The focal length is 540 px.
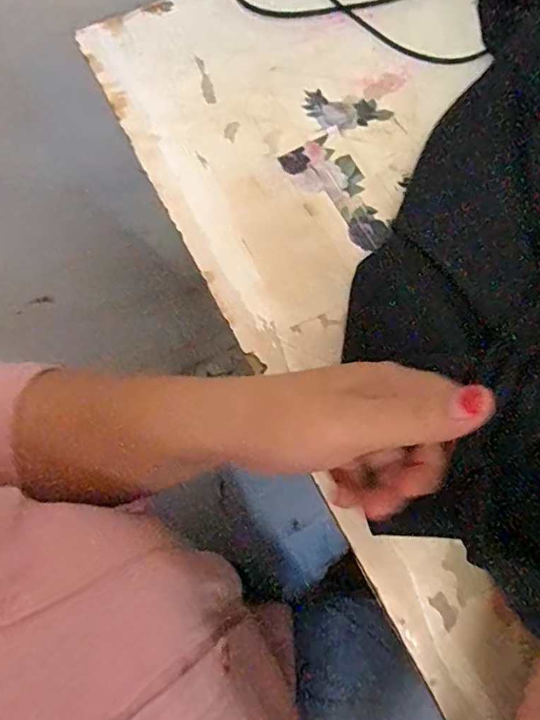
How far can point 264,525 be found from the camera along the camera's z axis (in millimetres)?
460

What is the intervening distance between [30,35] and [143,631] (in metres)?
0.417

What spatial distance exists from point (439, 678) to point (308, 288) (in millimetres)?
231

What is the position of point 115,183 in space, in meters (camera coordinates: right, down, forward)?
(-0.162, -0.191, 0.602)

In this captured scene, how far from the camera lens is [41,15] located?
0.411m

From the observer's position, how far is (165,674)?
235 mm

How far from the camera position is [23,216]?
0.578 metres

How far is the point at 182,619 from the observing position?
257mm

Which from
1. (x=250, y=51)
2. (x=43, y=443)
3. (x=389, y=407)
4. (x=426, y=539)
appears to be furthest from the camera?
(x=250, y=51)

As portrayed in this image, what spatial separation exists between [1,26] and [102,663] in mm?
416

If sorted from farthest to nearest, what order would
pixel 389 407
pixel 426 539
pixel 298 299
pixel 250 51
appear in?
1. pixel 250 51
2. pixel 298 299
3. pixel 426 539
4. pixel 389 407

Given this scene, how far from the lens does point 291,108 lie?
14.95 inches

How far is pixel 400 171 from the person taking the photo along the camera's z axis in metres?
0.360

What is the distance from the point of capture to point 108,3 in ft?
1.404

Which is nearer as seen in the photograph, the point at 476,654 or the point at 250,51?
the point at 476,654

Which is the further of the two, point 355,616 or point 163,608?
point 355,616

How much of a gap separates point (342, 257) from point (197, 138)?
0.136m

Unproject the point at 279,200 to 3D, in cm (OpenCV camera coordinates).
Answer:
(0.9, -10.7, 36.2)

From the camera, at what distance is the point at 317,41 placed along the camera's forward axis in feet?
1.280

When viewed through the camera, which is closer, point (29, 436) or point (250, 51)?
point (29, 436)

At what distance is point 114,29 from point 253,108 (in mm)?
121

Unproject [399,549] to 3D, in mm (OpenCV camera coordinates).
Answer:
(74, 105, 297)

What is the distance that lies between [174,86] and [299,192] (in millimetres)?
124
